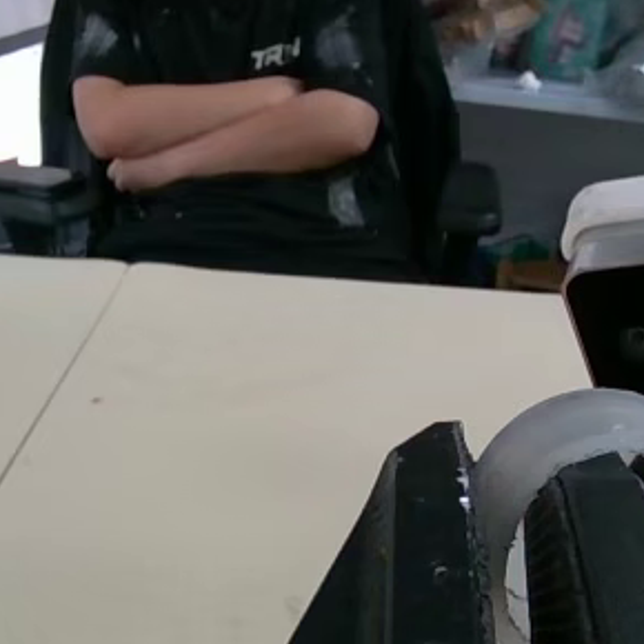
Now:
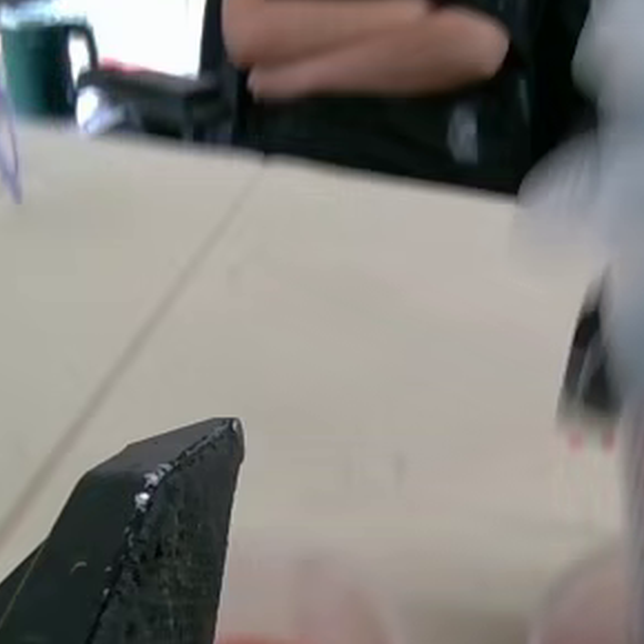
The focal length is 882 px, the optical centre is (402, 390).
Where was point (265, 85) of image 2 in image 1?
[129, 174]
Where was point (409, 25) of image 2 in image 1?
[277, 109]
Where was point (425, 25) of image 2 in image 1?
[293, 108]
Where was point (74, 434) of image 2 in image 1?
out of view
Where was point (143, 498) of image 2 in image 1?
on the gripper
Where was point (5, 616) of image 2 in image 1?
on the gripper
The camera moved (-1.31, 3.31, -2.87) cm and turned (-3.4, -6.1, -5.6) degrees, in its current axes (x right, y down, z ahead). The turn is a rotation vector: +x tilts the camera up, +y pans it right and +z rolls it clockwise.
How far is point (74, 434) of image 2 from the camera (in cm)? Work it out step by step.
In image 1: out of view, so can't triangulate
Estimated depth: about 38.7 cm
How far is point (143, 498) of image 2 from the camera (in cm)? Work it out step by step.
In image 1: it moves with the camera, so can't triangulate
Estimated depth: about 7.4 cm
